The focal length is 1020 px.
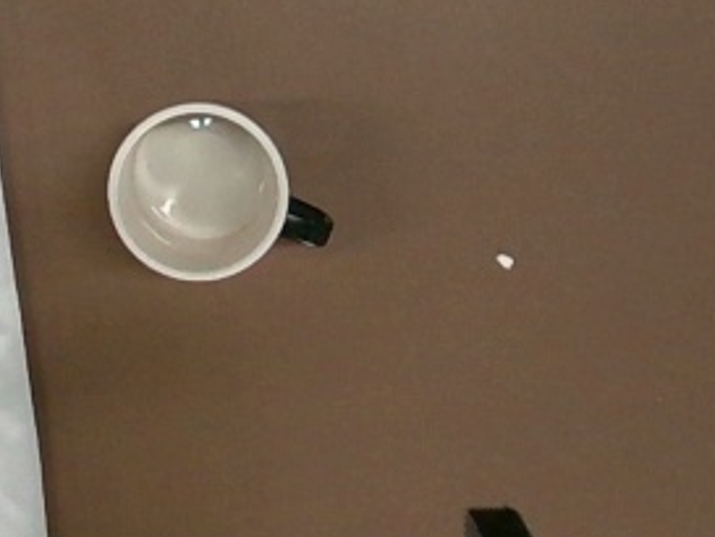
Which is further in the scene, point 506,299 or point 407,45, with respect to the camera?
point 506,299

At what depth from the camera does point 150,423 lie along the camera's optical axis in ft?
2.10

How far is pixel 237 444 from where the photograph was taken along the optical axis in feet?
2.13

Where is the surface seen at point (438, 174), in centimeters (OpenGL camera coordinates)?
(4.8, 5.8, -62.5)

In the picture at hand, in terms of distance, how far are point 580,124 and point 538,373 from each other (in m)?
0.16

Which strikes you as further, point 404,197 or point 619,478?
point 619,478

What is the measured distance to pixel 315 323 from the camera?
637 millimetres

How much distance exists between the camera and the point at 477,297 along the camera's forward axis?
645 millimetres

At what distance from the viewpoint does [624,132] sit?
2.075 feet

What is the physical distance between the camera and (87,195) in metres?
0.60

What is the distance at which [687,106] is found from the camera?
63.3 centimetres

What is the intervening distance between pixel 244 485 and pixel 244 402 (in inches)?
2.17

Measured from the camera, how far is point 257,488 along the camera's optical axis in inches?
25.84

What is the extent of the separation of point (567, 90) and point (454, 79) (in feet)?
0.23

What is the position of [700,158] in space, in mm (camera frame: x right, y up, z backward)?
(207, 69, -641)

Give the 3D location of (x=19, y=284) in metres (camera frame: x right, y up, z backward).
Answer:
(-0.208, -0.010, -0.610)

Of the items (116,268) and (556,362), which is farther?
(556,362)

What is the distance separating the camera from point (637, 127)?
0.63 metres

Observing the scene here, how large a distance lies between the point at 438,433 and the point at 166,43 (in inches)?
11.66

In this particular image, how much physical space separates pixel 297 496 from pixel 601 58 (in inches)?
12.99

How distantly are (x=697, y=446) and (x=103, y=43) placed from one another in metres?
0.45
